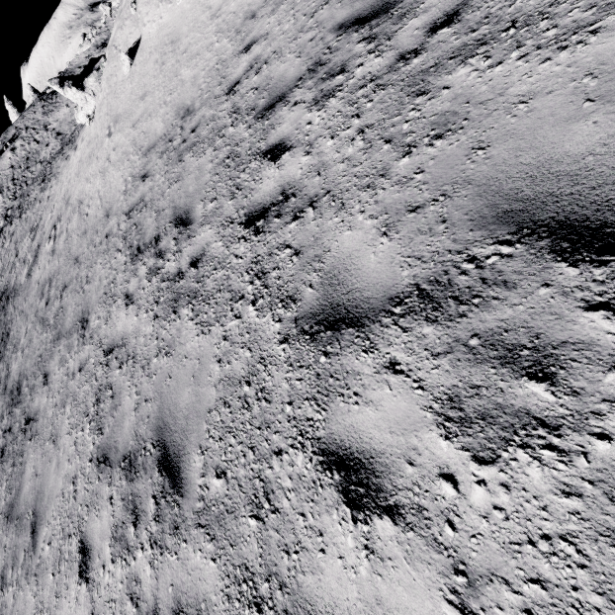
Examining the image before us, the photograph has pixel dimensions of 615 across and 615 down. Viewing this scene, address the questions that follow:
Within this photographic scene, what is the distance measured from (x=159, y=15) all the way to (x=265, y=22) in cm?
790

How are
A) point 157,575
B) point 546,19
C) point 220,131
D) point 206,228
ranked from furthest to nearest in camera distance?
point 220,131 → point 206,228 → point 157,575 → point 546,19

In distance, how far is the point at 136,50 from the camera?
12.1m

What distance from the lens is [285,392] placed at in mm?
2735

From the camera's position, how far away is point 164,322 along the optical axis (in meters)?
4.89

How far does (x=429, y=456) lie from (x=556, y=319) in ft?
3.20

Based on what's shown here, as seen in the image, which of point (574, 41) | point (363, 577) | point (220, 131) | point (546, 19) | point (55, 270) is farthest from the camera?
point (55, 270)

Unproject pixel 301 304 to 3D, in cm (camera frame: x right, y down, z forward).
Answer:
(-6, -3, 298)

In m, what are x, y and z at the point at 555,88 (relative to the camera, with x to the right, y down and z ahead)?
(1.60, -1.42, 2.06)

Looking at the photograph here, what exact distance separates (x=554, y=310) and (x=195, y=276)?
14.2ft

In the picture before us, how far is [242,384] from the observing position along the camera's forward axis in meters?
3.15

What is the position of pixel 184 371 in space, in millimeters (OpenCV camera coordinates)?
(-1553, 805, 3974)

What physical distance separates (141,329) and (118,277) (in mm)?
2502

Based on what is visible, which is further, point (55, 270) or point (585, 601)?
point (55, 270)

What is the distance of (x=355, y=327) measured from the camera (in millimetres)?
2450

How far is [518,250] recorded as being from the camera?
1835 millimetres

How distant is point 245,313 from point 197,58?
872cm

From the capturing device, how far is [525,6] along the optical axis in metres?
2.48

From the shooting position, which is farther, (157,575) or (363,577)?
(157,575)

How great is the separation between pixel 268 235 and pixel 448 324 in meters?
2.49

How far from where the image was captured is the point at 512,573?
1.40 m

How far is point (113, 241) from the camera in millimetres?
8343

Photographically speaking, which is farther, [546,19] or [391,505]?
[546,19]
